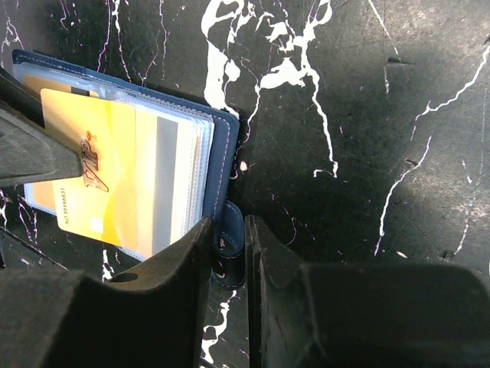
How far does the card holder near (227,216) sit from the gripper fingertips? 0.4 centimeters.
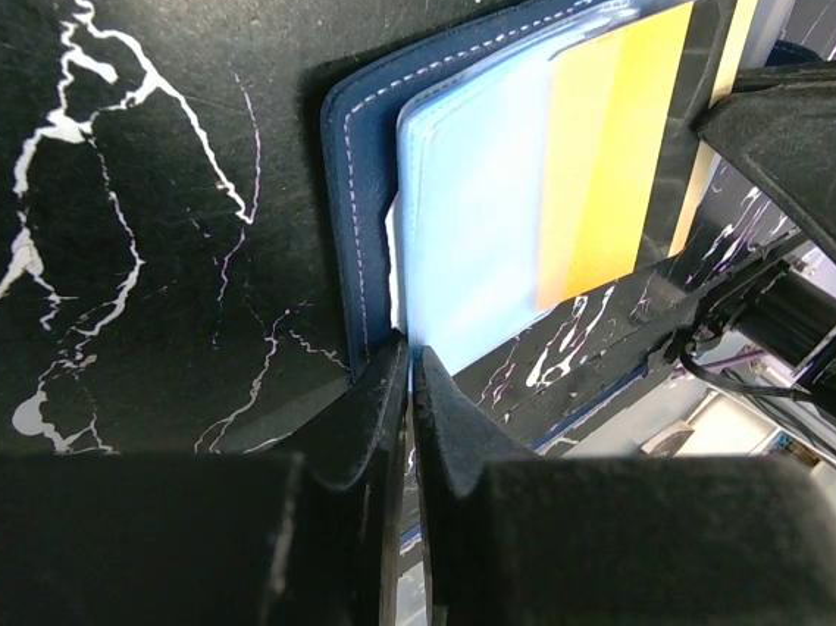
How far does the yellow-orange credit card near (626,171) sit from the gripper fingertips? 7.2 centimeters.
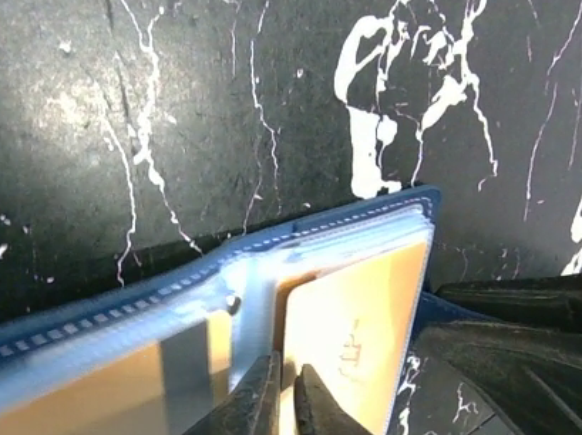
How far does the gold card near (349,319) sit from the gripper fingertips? 2.5 centimeters.
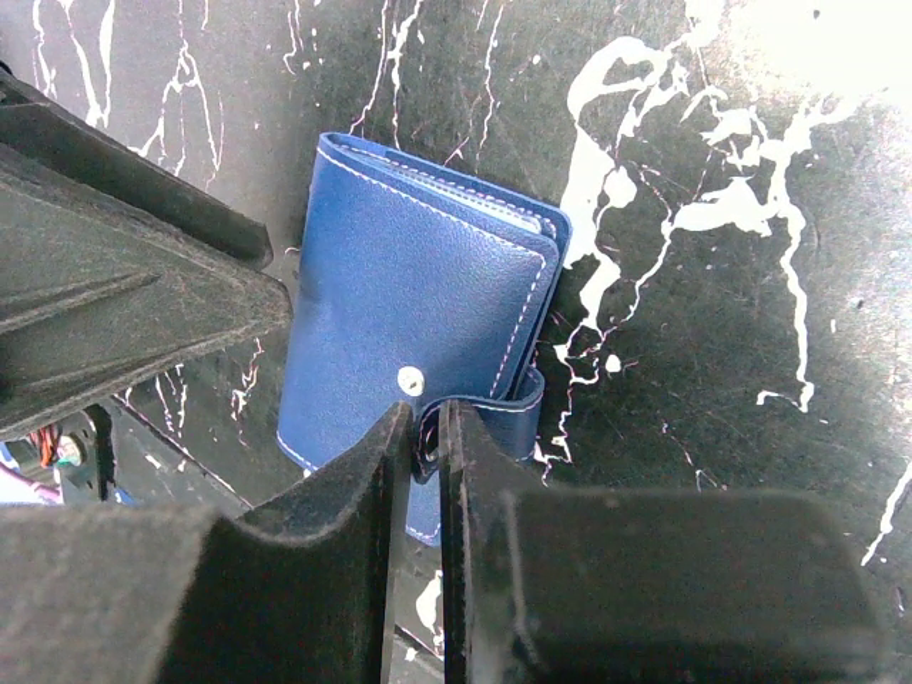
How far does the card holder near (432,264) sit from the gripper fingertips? 3.8 centimeters.
